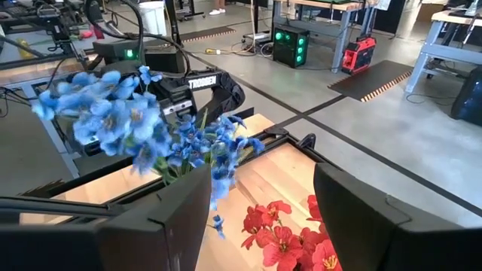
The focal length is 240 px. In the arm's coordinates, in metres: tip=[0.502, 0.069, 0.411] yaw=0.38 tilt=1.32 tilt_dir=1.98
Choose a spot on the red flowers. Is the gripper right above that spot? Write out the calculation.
Red flowers: at (290, 241)
Where the gripper would land: below the picture
Error right in the picture ~ 0.020 m
Error up in the picture ~ 0.030 m
Picture right, in the arm's axes = (cos(yaw), sin(yaw)) = (cos(0.38), sin(0.38)) = (0.929, 0.371)
Picture up, in the arm's axes = (-sin(yaw), cos(yaw)) = (-0.371, 0.929)
Move = error right * picture right + error up * picture up = 0.020 * (0.929, 0.371) + 0.030 * (-0.371, 0.929) = (0.007, 0.035) m
Goal = tip + move = (0.502, 0.069) + (0.007, 0.035) = (0.509, 0.104) m
Distance to move = sqrt(0.007**2 + 0.035**2) = 0.036 m
Lined up (within 0.02 m)? 0.036 >= 0.02, so no
